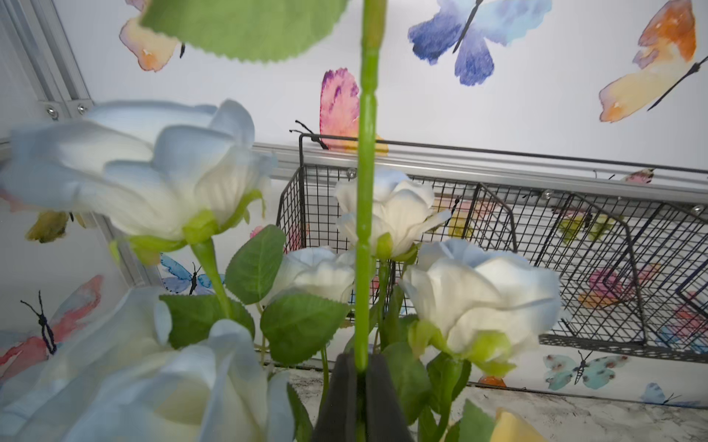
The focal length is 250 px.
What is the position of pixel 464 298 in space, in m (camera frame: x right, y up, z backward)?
(0.045, -0.029, -0.105)

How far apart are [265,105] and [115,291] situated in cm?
37.4

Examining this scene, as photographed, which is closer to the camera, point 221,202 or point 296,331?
point 221,202

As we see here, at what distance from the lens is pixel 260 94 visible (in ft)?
0.96

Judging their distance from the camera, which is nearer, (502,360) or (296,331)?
(502,360)

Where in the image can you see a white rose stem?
[365, 190]

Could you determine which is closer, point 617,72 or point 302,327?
point 302,327

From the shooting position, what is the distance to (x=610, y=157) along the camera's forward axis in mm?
304

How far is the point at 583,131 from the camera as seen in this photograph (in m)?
0.29

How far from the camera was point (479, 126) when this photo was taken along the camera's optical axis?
0.971 feet

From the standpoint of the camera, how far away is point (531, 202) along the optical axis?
327 millimetres

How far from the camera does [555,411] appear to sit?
474mm

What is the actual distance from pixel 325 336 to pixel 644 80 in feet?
1.33

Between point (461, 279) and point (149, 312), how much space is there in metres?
0.14

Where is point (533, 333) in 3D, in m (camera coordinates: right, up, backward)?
(0.073, -0.042, -0.103)

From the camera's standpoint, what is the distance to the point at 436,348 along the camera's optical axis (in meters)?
0.12

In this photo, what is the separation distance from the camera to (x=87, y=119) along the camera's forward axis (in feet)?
0.26

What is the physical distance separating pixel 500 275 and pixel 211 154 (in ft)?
0.41
